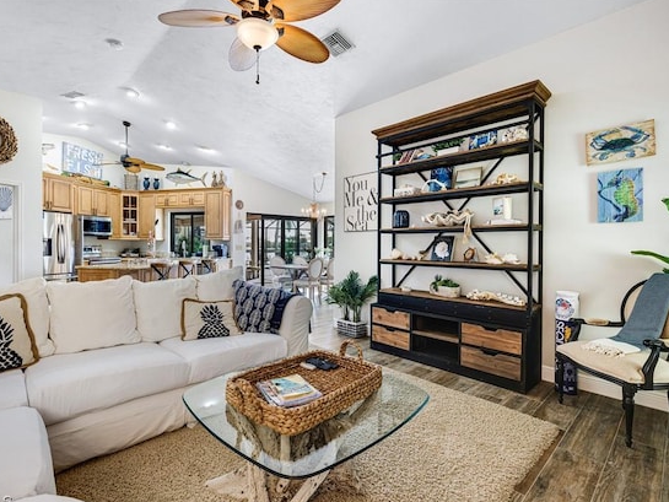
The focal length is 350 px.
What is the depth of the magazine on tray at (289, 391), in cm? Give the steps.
Edges: (256, 384), (322, 395)
Actual size ≈ 30.8 cm
Apparent size = √((322 − 256)² + (395 − 384)²) = 67 px
Distance = focal length × actual size / apparent size = 350 × 30.8 / 67 = 160.9 cm
